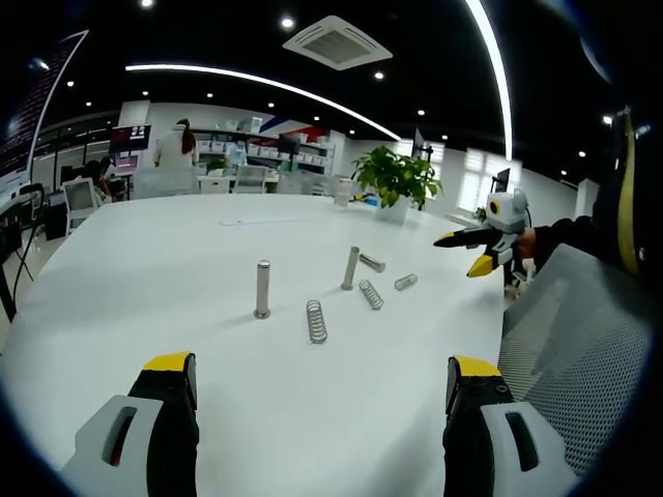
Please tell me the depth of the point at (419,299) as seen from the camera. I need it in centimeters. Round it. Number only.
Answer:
30
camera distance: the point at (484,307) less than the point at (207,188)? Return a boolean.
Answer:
True
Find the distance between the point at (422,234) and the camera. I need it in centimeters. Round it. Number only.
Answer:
80
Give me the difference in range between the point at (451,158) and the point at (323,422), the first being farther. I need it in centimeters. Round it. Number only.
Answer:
464
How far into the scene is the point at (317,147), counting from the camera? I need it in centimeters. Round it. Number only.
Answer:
599
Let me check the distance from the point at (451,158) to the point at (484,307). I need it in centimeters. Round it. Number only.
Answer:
601
